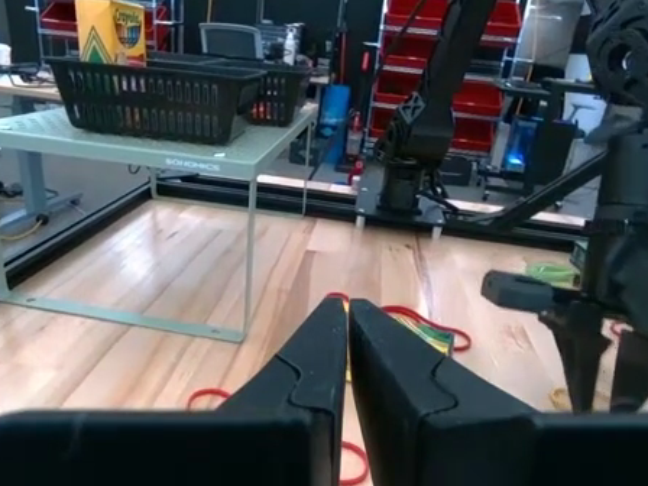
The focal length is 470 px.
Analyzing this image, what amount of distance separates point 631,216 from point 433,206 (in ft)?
1.309

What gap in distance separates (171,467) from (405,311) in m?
0.439

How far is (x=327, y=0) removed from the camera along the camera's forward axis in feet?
11.819

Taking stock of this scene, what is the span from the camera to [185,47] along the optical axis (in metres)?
3.953

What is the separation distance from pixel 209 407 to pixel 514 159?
3.763 meters

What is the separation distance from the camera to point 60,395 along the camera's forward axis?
1.010 ft

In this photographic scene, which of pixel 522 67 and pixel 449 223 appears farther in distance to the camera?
pixel 522 67

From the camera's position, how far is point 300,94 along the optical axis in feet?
1.542

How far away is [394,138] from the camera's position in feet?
2.065

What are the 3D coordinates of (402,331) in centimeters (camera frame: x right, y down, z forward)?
(1.4, 1.6, 8.6)

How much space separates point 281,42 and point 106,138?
284.7 cm

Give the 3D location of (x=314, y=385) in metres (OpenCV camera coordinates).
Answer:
(-0.001, 0.020, 0.066)

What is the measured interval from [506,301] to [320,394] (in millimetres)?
277

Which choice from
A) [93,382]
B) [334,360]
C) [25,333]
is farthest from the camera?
[25,333]

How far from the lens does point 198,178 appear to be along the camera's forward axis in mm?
724

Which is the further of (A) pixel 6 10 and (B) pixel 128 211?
(A) pixel 6 10

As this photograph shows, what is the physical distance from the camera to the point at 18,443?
3.4 centimetres

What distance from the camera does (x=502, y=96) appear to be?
359.7 cm

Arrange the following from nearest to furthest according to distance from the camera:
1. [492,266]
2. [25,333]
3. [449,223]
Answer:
[25,333] → [492,266] → [449,223]

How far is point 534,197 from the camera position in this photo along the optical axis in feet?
2.153

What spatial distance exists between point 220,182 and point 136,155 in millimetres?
387

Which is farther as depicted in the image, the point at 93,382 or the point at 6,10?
the point at 6,10

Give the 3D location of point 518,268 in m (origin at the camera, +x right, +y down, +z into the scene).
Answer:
(0.241, 0.031, 0.591)
